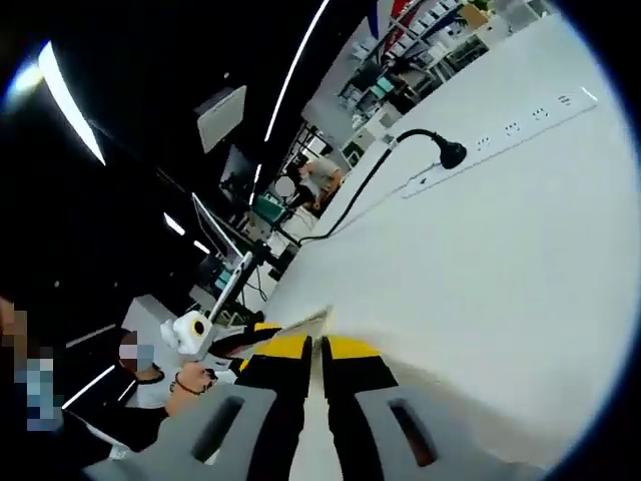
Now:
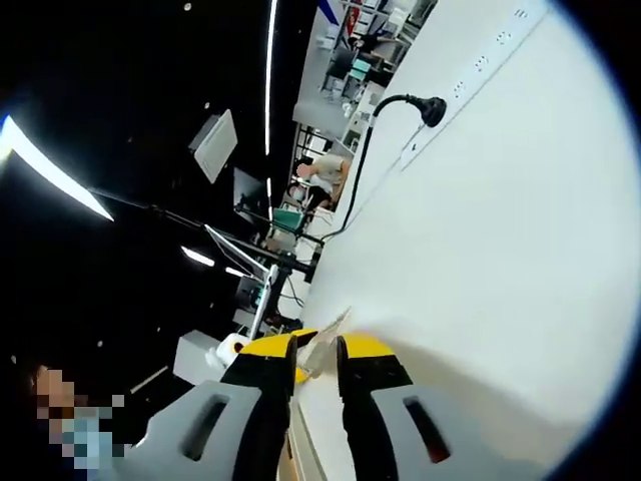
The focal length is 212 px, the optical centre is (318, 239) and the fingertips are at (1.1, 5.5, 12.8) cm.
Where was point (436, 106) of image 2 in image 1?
[457, 152]
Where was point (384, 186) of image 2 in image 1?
[381, 207]
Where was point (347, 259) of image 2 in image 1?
[327, 264]
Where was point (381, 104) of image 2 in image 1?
[406, 133]
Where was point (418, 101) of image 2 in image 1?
[442, 142]
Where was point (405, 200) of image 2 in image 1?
[403, 227]
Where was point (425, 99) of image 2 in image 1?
[449, 142]
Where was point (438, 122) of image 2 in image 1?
[454, 166]
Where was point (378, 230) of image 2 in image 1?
[367, 247]
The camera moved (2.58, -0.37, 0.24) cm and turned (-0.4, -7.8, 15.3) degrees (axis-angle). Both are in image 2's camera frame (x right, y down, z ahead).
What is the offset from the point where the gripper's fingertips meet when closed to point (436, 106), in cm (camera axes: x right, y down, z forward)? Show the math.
Match in image 1: (457, 152)
Lens distortion: large, but it mostly cancels out here
Without the rotation = (457, 152) rotated by (0.4, 7.8, -15.3) degrees = (470, 100)
Shift in x = 470 - 436 = 34 px
Pixels from centre = 470 - 318 = 152 px
Depth = (focal length · move right - pixels from centre · move ahead) / shift = (212 · 2.58 - 152 · 0.24) / 34 = (546.96 - 36.48) / 34 = 510.48 / 34 = 15.0 cm
Right of the camera ≈ 11.3 cm
Down from the camera ≈ -12.8 cm
From the fingertips = (right, down, depth) - fingertips = (11.3, -12.8, 15.0) - (1.1, 5.5, 12.8) = (10.2, -18.3, 2.2) cm
Between the fingers? no
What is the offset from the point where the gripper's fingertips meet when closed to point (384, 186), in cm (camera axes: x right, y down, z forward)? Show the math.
Match in image 1: (381, 207)
Lens distortion: small
Without the rotation = (381, 207) rotated by (0.4, 7.8, -15.3) degrees = (402, 184)
Shift in x = 402 - 384 = 18 px
Pixels from centre = 402 - 318 = 84 px
Depth = (focal length · move right - pixels from centre · move ahead) / shift = (212 · 2.58 - 84 · 0.24) / 18 = (546.96 - 20.16) / 18 = 526.8 / 18 = 29.3 cm
Right of the camera ≈ 9.7 cm
Down from the camera ≈ -7.8 cm
From the fingertips = (right, down, depth) - fingertips = (9.7, -7.8, 29.3) - (1.1, 5.5, 12.8) = (8.6, -13.3, 16.5) cm
Between the fingers? no
